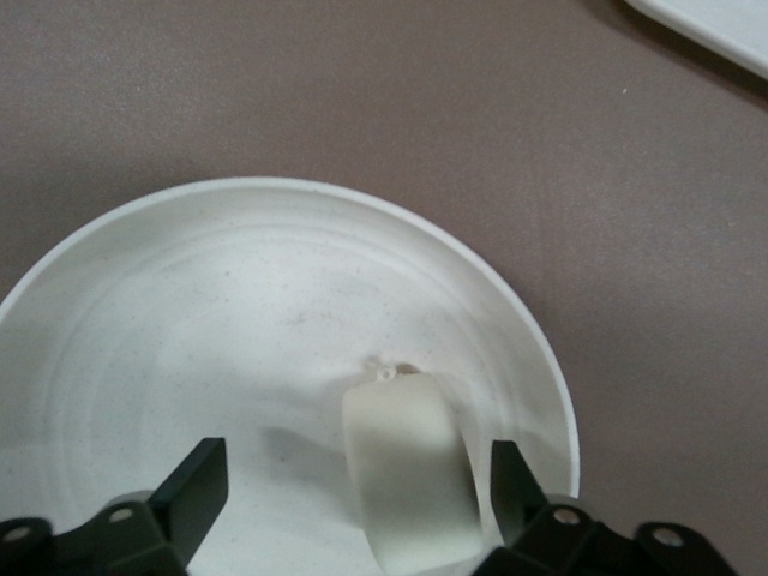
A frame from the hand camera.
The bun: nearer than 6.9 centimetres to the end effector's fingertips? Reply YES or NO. YES
